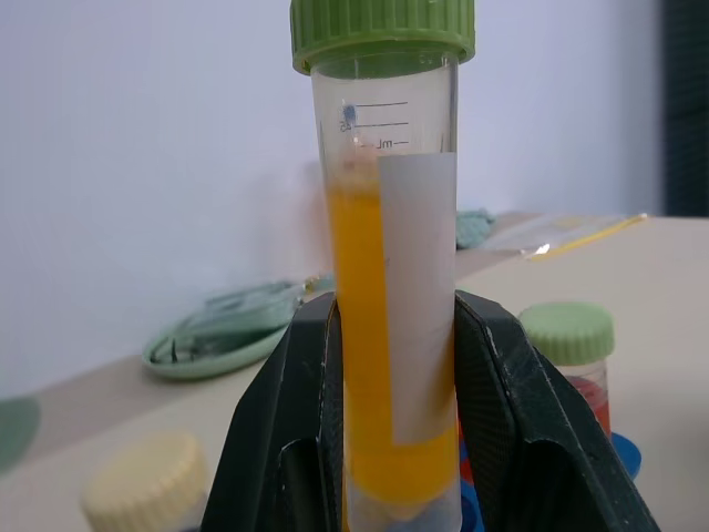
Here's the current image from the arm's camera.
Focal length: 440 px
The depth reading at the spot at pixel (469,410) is 3 in.
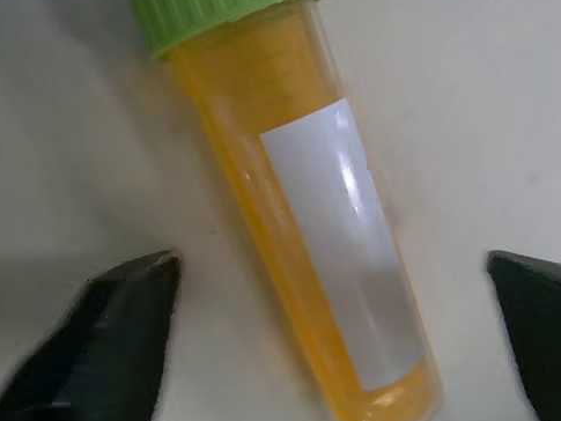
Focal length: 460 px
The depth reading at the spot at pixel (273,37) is 3 in.
